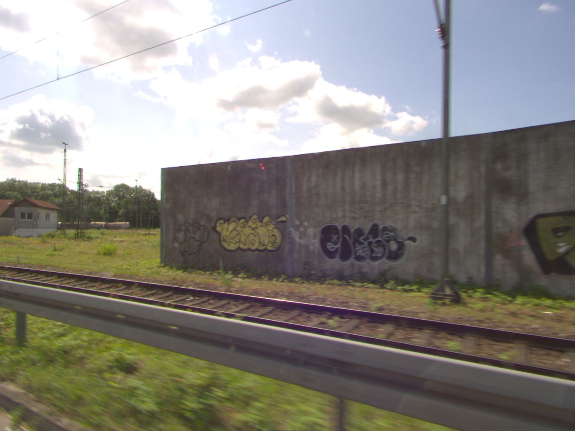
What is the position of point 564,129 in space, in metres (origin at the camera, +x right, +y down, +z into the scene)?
(6.49, -1.95, 8.35)

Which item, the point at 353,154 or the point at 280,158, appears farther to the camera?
the point at 280,158

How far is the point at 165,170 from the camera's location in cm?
1491

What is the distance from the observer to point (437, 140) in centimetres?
992

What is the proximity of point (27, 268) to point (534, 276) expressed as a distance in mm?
16302

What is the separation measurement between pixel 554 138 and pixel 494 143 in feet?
4.06

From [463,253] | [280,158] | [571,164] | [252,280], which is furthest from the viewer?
[280,158]

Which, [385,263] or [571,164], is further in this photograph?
[385,263]

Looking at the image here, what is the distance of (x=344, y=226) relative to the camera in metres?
11.2

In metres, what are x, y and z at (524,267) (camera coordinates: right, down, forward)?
(5.85, 1.23, 8.73)

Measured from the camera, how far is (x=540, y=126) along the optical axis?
8627 mm

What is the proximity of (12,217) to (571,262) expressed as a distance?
80.0m

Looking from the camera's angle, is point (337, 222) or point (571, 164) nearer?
point (571, 164)

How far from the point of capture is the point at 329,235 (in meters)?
11.5

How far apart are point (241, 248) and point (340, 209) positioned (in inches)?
159

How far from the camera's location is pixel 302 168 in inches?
476

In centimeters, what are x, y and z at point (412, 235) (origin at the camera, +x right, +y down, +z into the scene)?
(359, 55, 1020)

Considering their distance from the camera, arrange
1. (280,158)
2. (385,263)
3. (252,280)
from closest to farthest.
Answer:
1. (385,263)
2. (252,280)
3. (280,158)

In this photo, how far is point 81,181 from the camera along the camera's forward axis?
45857mm

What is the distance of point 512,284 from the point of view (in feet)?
29.0

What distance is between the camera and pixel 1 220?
60.7m

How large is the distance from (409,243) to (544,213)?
3.24 meters

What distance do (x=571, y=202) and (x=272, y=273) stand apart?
8.60 metres
